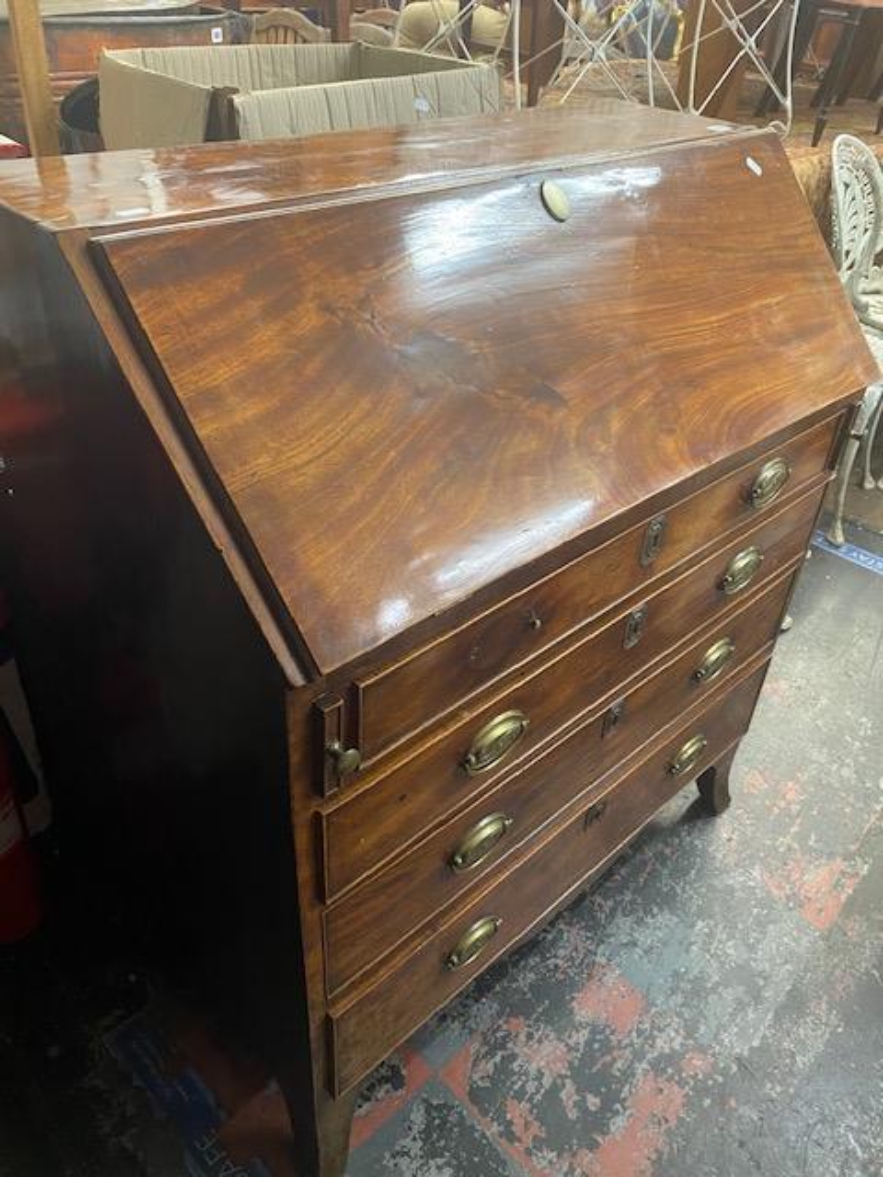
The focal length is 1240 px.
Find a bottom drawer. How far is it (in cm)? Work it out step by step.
Position in the image: (527, 891)
Edges: (335, 1063), (766, 666)
Size in pixels = sqrt((766 - 335)^2 + (1063 - 666)^2) = 586 px
Actual size: about 82.6 cm
Depth = focal length * actual size / size in pixels = 1240 * 82.6 / 586 = 174.8 cm
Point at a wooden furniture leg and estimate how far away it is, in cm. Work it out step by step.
Position in the image: (716, 784)
Edges: (709, 811), (734, 743)
Size in pixels = sqrt((734 - 709)^2 + (811 - 743)^2) = 72 px
Actual size: about 13.3 cm
Depth = focal length * actual size / size in pixels = 1240 * 13.3 / 72 = 229.1 cm
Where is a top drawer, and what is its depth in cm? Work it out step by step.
Position in the image: (576, 594)
Edges: (359, 727), (837, 425)
Size in pixels = sqrt((837 - 359)^2 + (727 - 425)^2) = 565 px
Actual size: about 64.8 cm
Depth = focal length * actual size / size in pixels = 1240 * 64.8 / 565 = 142.2 cm
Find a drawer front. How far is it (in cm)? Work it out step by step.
Position in the image: (543, 705)
Edges: (326, 859), (815, 510)
Size in pixels = sqrt((815 - 326)^2 + (859 - 510)^2) = 601 px
Actual size: about 72.0 cm
Depth = focal length * actual size / size in pixels = 1240 * 72.0 / 601 = 148.6 cm
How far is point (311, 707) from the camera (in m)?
1.212
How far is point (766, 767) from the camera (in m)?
2.469
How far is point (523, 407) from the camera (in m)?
1.391
